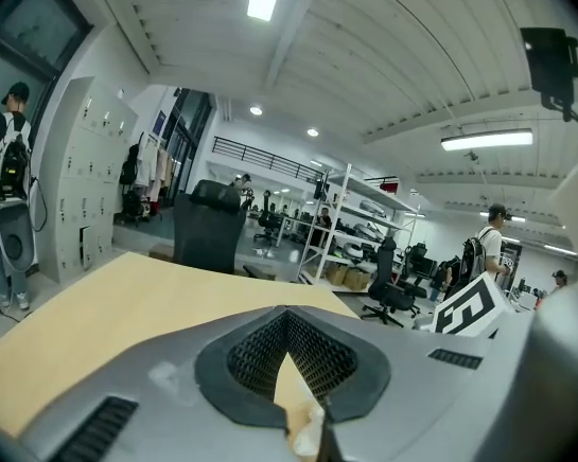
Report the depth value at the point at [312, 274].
254cm
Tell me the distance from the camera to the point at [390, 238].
195cm
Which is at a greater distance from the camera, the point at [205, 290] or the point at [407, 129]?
the point at [407, 129]
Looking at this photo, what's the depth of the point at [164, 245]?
191cm
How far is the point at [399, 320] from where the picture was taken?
182cm
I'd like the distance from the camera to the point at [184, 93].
277cm
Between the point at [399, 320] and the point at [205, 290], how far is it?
247cm
